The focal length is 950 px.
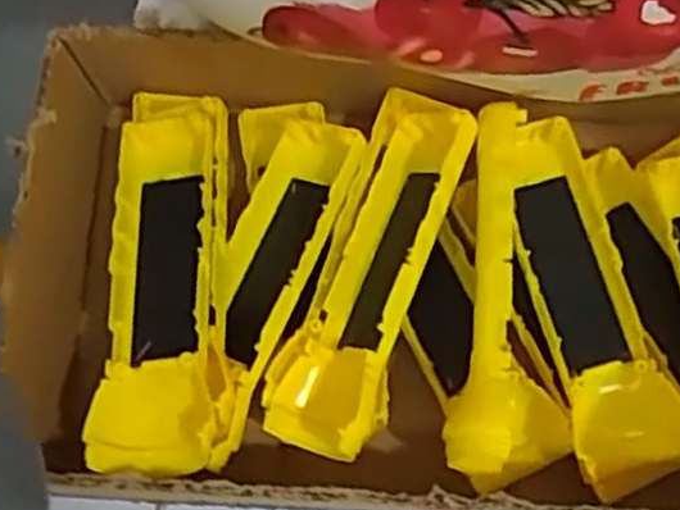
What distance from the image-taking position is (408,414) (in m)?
0.438

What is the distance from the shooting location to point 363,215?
1.457 feet

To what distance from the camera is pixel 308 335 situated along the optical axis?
1.392 feet

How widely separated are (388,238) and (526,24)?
158 mm

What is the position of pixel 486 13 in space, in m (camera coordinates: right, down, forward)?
(0.047, -0.077, 0.305)

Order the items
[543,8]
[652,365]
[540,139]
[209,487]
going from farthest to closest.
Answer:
[540,139]
[652,365]
[209,487]
[543,8]

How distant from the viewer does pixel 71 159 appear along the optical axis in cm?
45.1

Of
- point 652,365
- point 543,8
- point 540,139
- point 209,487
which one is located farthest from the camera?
point 540,139

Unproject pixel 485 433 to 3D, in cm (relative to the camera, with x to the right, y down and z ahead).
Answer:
(5.9, 7.2, 38.2)

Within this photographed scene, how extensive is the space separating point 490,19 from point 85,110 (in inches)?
9.40

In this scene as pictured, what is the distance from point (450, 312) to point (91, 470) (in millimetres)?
182

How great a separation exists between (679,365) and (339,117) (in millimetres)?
206

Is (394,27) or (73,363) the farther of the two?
(73,363)

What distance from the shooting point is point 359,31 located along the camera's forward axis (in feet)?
1.049

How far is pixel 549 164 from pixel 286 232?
130 millimetres

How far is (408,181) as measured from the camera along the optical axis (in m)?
0.452

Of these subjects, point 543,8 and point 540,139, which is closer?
point 543,8

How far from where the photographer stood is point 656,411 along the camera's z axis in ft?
1.363

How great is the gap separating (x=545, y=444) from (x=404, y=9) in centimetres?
21.6

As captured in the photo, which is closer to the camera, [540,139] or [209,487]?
[209,487]

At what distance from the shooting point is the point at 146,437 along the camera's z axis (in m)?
0.388

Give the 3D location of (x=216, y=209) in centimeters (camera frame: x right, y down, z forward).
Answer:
(-5.6, -2.1, 43.2)

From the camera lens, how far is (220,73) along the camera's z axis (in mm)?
456
